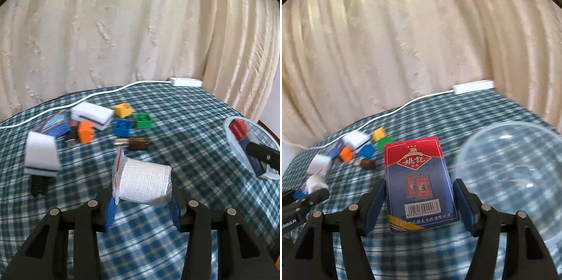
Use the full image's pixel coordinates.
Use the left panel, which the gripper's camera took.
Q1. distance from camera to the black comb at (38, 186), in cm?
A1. Depth: 15.0cm.

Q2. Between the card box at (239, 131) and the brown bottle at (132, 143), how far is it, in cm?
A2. My estimate is 17.5cm.

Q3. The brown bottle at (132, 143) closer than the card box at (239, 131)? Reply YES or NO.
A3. NO.

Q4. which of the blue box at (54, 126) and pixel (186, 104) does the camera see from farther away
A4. Pixel (186, 104), it's more distant.

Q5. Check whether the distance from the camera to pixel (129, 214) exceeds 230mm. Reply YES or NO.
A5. NO.

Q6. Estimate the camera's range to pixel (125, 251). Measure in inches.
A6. I'd say 4.5in.

